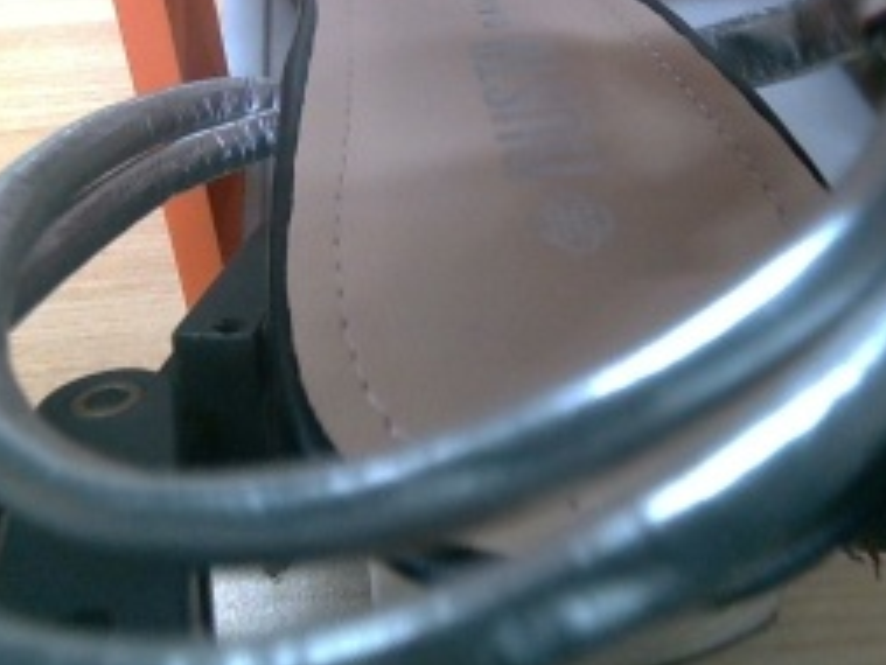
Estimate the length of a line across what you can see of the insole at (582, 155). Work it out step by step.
True size ≈ 5.9 cm
Edge pixels: (299, 155), (796, 155)
Size in pixels = 796 − 299 = 497 px
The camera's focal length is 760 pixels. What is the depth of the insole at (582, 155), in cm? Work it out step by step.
Distance from the camera = focal length × true size ÷ size in pixels = 760 × 5.9 ÷ 497 = 9.0 cm
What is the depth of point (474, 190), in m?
0.088
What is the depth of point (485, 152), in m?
0.092
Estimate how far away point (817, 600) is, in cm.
10.8
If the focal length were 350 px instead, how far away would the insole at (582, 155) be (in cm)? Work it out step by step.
Distance from the camera = focal length × true size ÷ size in pixels = 350 × 5.9 ÷ 497 = 4.2 cm
